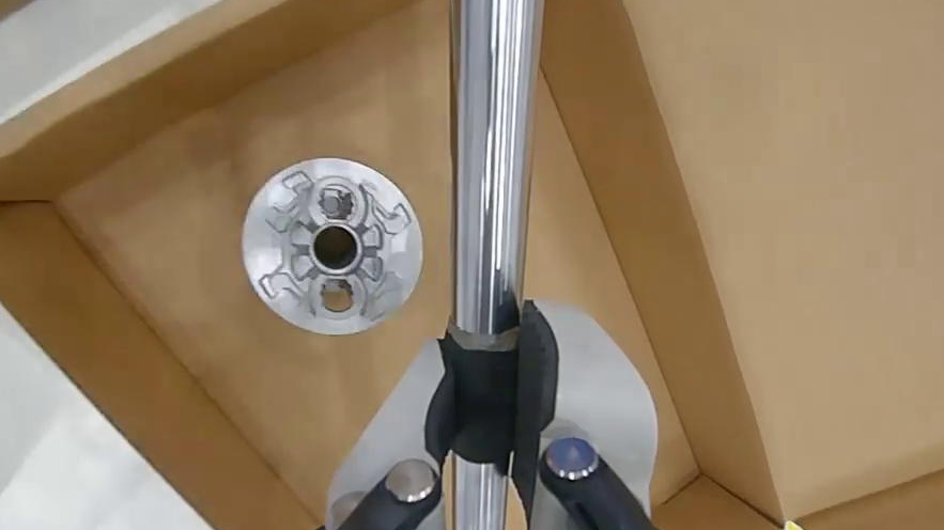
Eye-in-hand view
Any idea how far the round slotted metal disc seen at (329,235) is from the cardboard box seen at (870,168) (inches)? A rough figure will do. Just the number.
8
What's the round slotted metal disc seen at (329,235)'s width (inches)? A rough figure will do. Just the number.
2
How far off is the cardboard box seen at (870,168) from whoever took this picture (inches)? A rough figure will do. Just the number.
7
